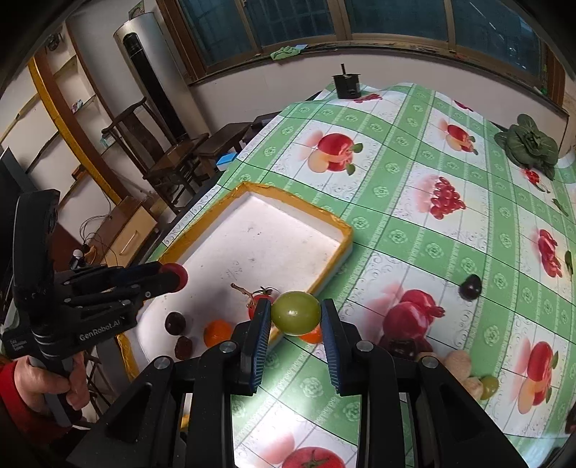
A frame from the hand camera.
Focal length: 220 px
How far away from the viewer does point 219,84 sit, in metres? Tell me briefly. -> About 1.33 m.
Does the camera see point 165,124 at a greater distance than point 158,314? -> yep
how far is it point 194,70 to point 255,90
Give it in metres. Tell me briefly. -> approx 0.66 m
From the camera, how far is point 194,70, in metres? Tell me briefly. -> It's roughly 1.28 m from the lens.
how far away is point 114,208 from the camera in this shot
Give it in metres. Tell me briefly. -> The depth is 1.47 m.
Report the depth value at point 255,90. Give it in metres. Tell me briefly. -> The camera is 1.29 m from point 255,90.
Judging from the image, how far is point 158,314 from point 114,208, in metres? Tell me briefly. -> That's roughly 1.91 m.
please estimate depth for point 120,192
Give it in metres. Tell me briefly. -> 1.45 m.
